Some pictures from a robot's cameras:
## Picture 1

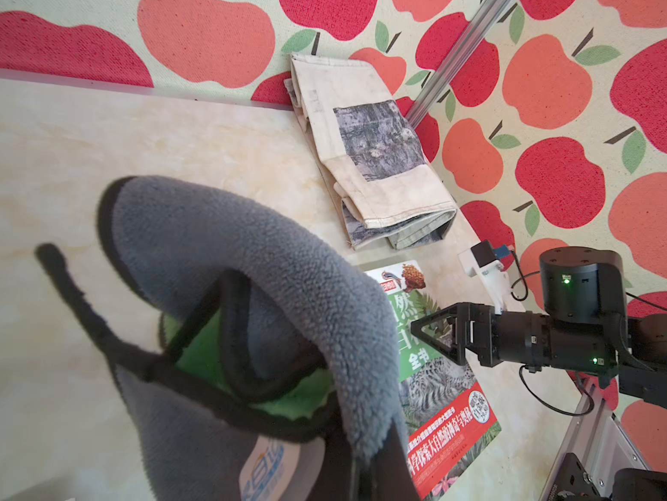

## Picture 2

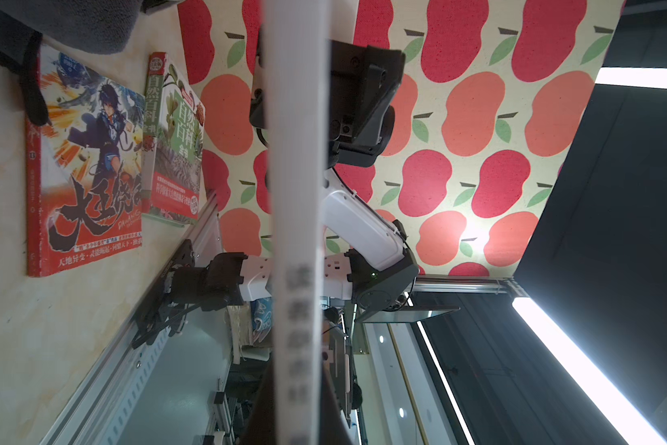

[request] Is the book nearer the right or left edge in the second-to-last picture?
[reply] right
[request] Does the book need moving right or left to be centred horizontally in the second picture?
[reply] right
